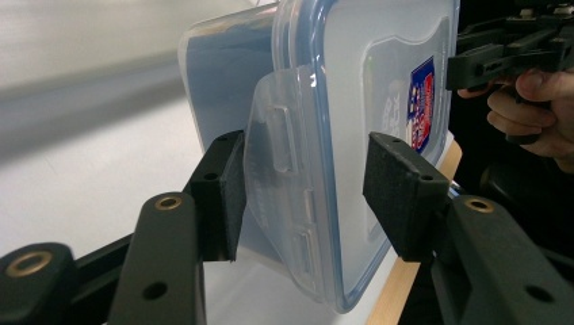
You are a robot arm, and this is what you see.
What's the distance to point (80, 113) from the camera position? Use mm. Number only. 203
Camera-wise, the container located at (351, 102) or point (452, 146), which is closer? container located at (351, 102)
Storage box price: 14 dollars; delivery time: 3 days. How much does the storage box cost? The storage box costs 14 dollars.
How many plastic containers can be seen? Just one.
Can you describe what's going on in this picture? A black two-jawed gripper is positioned around a clear plastic container with a clip-on lid, tilted on its side over a pale surface. A hand is visible at the right beside some black mechanical parts, against a dark background.
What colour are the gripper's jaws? The gripper's jaws are black.
